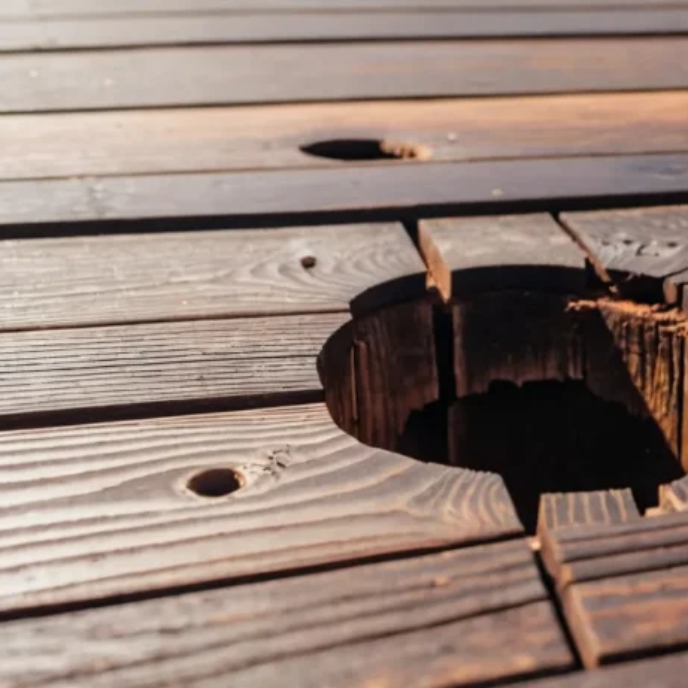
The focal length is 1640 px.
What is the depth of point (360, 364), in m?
1.094
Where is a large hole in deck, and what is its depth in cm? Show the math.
Pixel: (515, 391)
Edge pixels: (321, 364), (673, 415)
Span in pixels = sqrt((673 - 321)**2 + (415 - 364)**2) = 356 px
Real span ~ 24.9 cm
Depth = focal length * real span / span in pixels = 1640 * 24.9 / 356 = 114.7 cm
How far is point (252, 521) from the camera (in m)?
0.895
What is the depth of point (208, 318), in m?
1.068
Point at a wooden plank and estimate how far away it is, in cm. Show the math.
Pixel: (502, 255)
Edge pixels: (421, 249), (585, 260)
Span in pixels = sqrt((585 - 421)**2 + (260 - 249)**2) = 164 px
Real span ~ 11.5 cm
Depth = focal length * real span / span in pixels = 1640 * 11.5 / 164 = 115.0 cm
